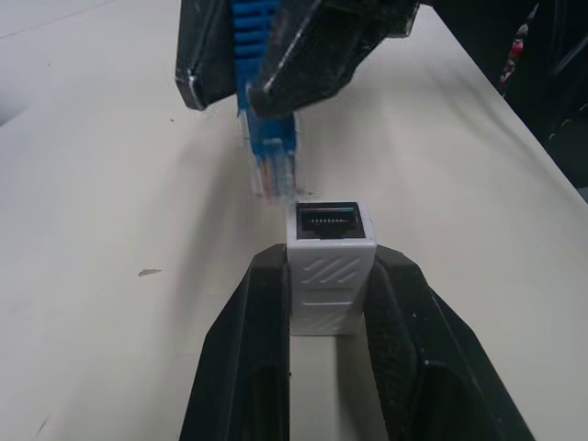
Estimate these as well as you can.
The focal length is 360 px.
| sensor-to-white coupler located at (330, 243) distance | 7.9 cm |
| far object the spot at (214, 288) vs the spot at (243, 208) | The spot at (243, 208) |
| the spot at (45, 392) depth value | 9.1 cm |
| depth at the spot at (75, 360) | 9.7 cm |
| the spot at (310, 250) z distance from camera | 7.9 cm |
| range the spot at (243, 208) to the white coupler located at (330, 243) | 7.6 cm |
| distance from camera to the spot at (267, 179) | 7.4 cm |
